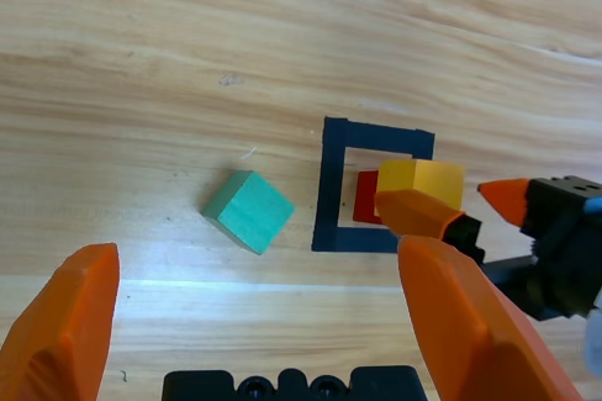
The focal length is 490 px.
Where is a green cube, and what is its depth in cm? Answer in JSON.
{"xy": [248, 209], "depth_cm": 31.5}
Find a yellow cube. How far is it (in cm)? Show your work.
Pixel: (437, 178)
Edges: (379, 171), (463, 188)
Span in the image = √((463 − 379)² + (188 − 171)²) = 86 px
Actual span ≈ 5.6 cm
Depth = focal length × actual span ÷ span in the image = 490 × 5.6 ÷ 86 = 31.9 cm
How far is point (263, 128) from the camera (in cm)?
35.6
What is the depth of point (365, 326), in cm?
40.0
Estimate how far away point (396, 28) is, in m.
0.38
